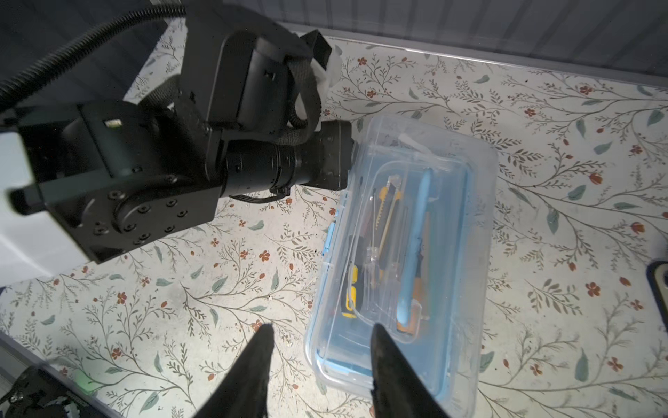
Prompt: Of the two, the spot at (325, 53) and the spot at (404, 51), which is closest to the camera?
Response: the spot at (325, 53)

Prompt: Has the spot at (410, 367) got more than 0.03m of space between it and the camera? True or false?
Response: true

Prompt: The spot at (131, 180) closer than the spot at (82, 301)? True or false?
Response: true

